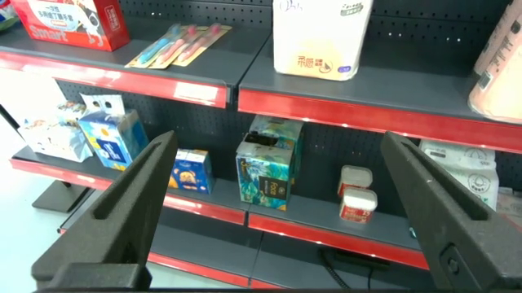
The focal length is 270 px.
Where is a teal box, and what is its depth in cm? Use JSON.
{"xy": [115, 131], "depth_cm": 70.9}
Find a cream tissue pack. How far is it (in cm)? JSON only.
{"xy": [320, 27], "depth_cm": 44.1}
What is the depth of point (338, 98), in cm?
45.2
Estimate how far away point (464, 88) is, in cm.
48.1
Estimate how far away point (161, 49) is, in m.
0.562
